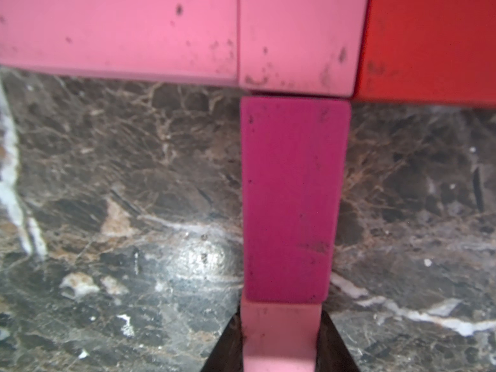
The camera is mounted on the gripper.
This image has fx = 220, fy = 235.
### In the eye-in-hand camera, how far vertically is the red block located at (472, 49) from the gripper's approach line in cm? Tell me briefly.
9 centimetres up relative to the gripper axis.

### So is the pink block located at (112, 37) closer to the fingertips, or the magenta block located at (291, 200)? Tell me briefly.
The nearer one: the magenta block.

